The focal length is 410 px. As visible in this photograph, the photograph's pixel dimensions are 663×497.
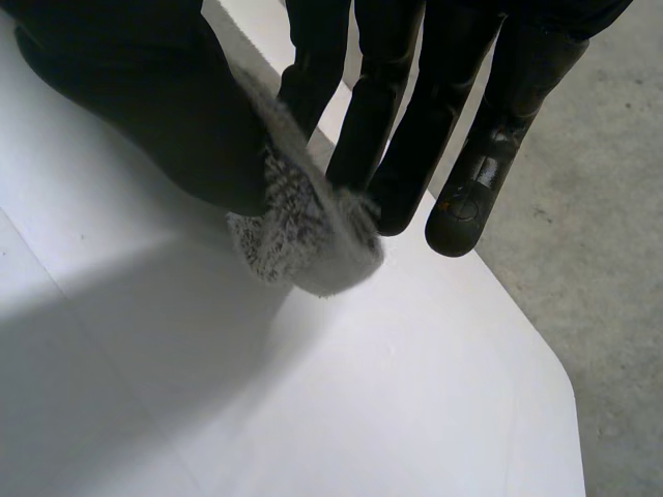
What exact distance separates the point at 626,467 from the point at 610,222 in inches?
16.09

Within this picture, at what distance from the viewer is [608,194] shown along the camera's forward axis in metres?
0.538

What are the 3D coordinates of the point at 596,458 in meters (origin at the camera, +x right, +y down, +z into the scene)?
(0.440, 0.350, 0.663)

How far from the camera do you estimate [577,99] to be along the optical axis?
522mm

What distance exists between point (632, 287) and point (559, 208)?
14.7 centimetres

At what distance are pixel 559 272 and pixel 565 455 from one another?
0.253m

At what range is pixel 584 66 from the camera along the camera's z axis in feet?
1.664

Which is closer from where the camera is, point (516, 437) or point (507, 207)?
point (516, 437)

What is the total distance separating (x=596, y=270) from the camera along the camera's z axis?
22.61 inches

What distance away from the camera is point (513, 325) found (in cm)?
55.1

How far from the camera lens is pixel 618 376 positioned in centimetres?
61.0

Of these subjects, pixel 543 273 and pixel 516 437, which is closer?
pixel 516 437

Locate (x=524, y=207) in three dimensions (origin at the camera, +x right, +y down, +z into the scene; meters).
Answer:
(0.285, -0.054, 0.589)

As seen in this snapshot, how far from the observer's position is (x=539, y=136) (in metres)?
0.553

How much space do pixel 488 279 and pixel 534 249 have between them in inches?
3.41

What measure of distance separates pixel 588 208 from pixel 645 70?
17.5 cm

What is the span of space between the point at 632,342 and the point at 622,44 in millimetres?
406

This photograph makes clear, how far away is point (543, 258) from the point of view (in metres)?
0.600

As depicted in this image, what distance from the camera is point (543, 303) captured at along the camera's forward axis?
62.3cm

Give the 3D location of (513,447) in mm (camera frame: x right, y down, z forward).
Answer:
(171, 187, 374)

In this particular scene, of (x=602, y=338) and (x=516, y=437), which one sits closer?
(x=516, y=437)
